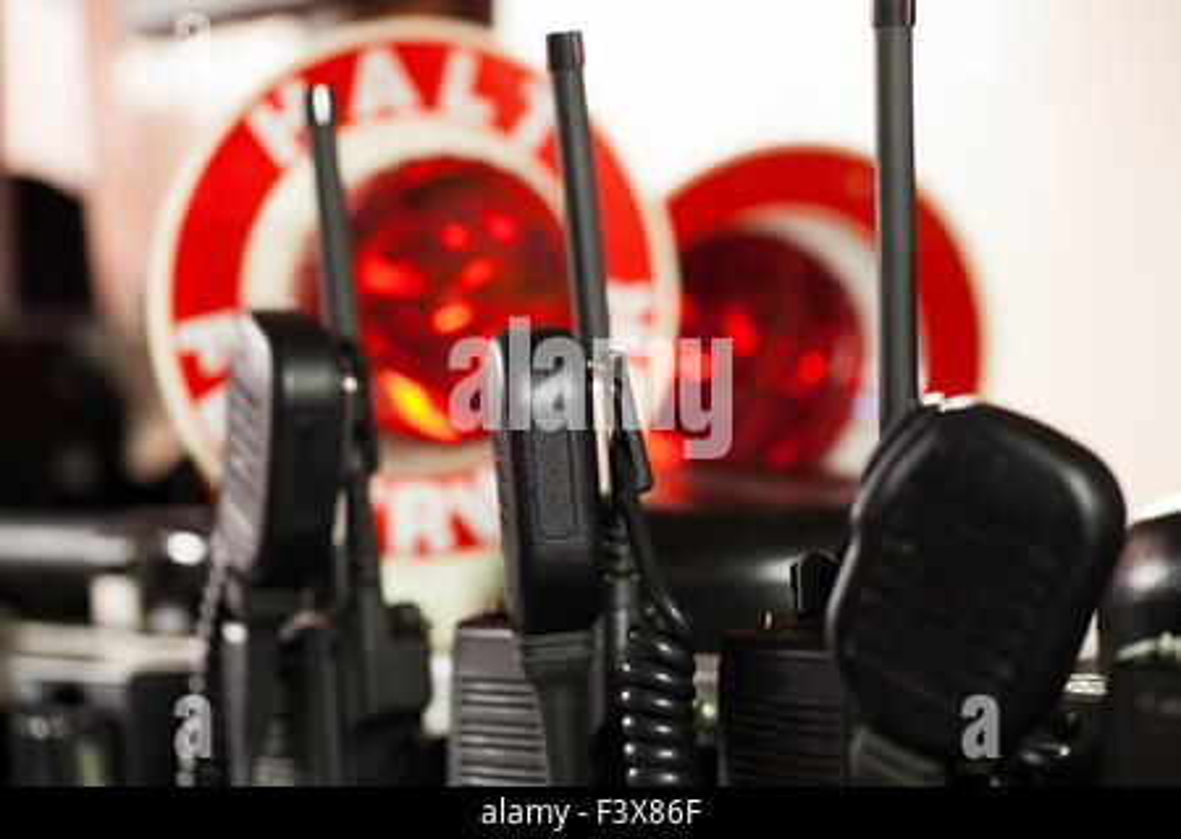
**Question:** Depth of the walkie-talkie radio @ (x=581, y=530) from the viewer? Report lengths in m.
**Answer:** 0.82

